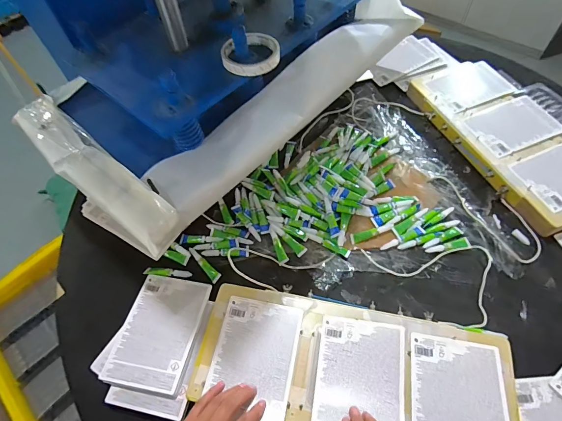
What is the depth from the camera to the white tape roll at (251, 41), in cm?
52.7
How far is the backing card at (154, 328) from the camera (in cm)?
52.8
